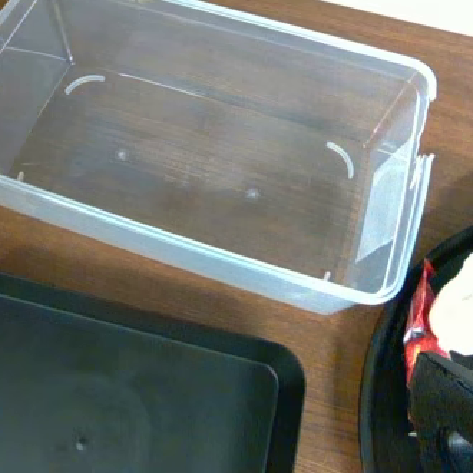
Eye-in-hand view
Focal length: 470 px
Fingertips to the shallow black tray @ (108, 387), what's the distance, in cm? 26 cm in a straight line.
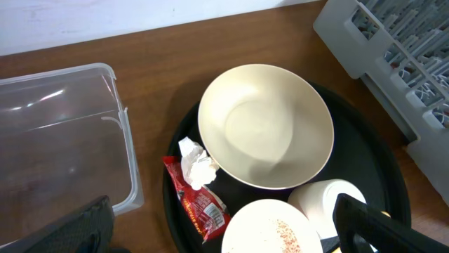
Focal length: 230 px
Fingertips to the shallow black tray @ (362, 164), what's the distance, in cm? 36 cm in a straight line.
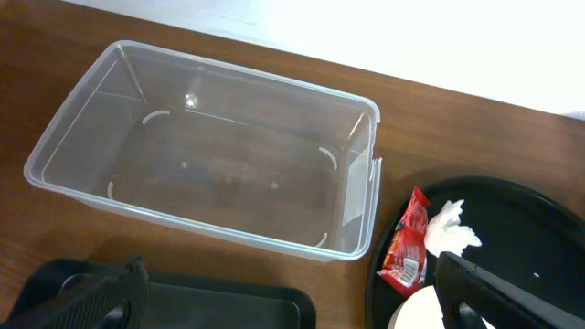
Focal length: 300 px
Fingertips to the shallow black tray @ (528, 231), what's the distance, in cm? 45 cm in a straight line.
